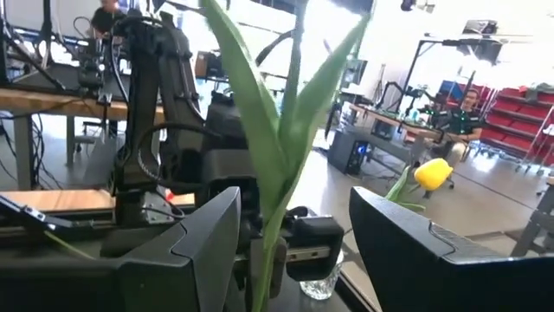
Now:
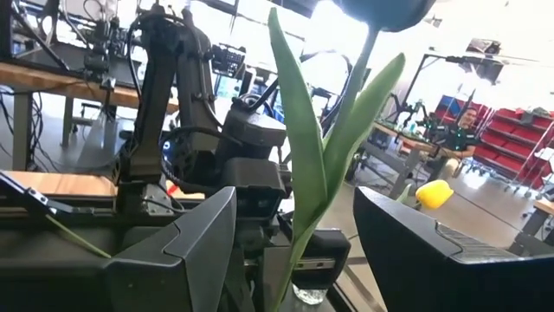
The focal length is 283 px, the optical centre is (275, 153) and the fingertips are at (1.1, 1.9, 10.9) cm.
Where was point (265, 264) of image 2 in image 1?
[252, 258]
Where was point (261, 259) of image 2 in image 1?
[249, 253]
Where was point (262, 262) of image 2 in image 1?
[250, 256]
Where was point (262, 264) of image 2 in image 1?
[250, 259]
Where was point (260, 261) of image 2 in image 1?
[248, 255]
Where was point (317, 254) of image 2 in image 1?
[310, 243]
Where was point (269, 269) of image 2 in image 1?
[257, 261]
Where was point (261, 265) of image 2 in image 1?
[249, 260]
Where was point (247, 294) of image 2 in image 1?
[236, 293]
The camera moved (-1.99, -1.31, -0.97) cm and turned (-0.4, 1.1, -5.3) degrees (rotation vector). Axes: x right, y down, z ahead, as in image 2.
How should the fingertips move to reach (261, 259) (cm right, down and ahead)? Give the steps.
In image 1: (249, 253)
Lens distortion: small
Corrected for the turn = (249, 253) rotated by (0.4, -1.1, 5.3) degrees = (235, 248)
Shift in x = 235 - 261 = -26 px
Pixels from centre = 235 - 275 = -40 px
Depth = (focal length * move right - pixels from centre * move ahead) / shift = (283 * (-1.99) - (-40) * (-0.97)) / (-26) = (-563.17 - 38.8) / (-26) = -601.97 / (-26) = 23.2 cm
Right of the camera = (x - centre x) * depth / focal length = (261 - 275) * 23.2 / 283 = -1.1 cm
Down from the camera = (y - centre y) * depth / focal length = (259 - 153) * 23.2 / 283 = 8.7 cm
Offset = (right, down, depth) - fingertips = (-1.1, 8.7, 23.2) - (1.1, 1.9, 10.9) = (-2.2, 6.8, 12.3) cm
If I closed now, would that point be between the fingertips? no
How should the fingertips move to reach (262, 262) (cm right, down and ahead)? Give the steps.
In image 1: (250, 256)
Lens distortion: small
Corrected for the turn = (250, 256) rotated by (0.4, -1.1, 5.3) degrees = (235, 251)
Shift in x = 235 - 262 = -27 px
Pixels from centre = 235 - 275 = -40 px
Depth = (focal length * move right - pixels from centre * move ahead) / shift = (283 * (-1.99) - (-40) * (-0.97)) / (-27) = (-563.17 - 38.8) / (-27) = -601.97 / (-27) = 22.3 cm
Right of the camera = (x - centre x) * depth / focal length = (262 - 275) * 22.3 / 283 = -1.0 cm
Down from the camera = (y - centre y) * depth / focal length = (262 - 153) * 22.3 / 283 = 8.6 cm
Offset = (right, down, depth) - fingertips = (-1.0, 8.6, 22.3) - (1.1, 1.9, 10.9) = (-2.1, 6.7, 11.4) cm
If I closed now, would that point be between the fingertips? no
